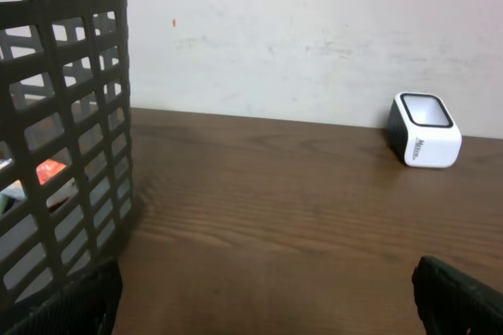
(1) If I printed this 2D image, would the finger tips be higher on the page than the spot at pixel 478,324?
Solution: yes
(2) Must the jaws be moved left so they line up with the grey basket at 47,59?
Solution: yes
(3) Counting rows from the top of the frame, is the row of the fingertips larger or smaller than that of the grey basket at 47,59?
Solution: larger
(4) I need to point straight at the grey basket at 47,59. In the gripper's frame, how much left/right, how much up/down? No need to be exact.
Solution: left: 11 centimetres, up: 5 centimetres
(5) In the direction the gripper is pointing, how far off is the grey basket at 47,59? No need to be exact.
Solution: 9 centimetres
